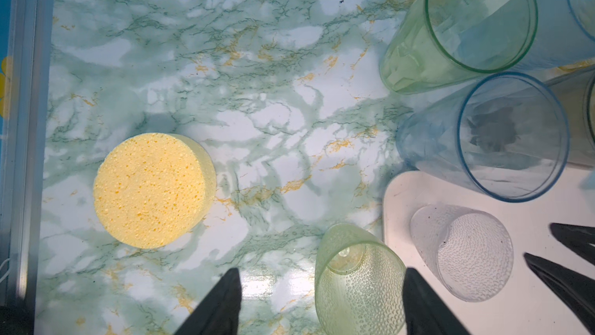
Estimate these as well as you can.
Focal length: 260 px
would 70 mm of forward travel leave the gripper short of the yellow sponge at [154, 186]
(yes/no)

yes

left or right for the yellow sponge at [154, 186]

left

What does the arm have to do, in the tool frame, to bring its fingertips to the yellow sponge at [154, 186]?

left by 158 mm, down by 69 mm, forward by 144 mm

